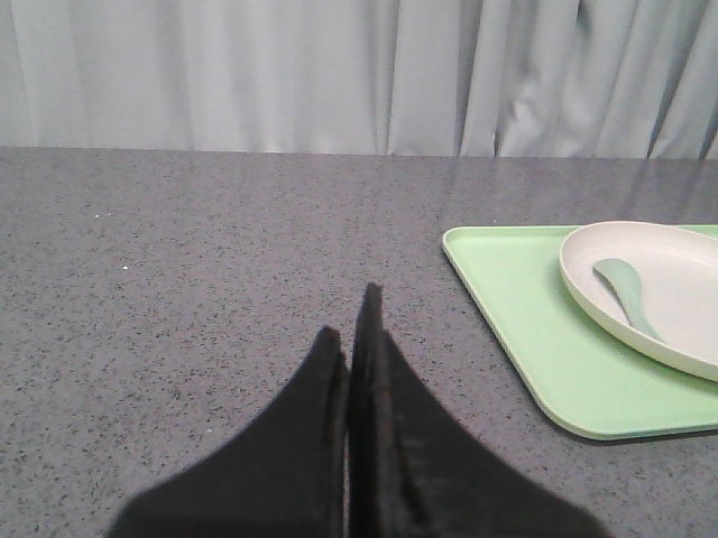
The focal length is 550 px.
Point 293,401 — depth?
Roughly 87 mm from the viewpoint.
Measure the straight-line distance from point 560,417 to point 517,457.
About 41 mm.
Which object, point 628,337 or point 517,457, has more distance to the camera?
That would be point 628,337.
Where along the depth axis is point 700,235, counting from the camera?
About 555 mm from the camera.
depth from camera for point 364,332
I'd say 119 mm.
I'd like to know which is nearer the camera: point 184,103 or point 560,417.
That's point 560,417.
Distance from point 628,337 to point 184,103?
Roughly 554 mm.
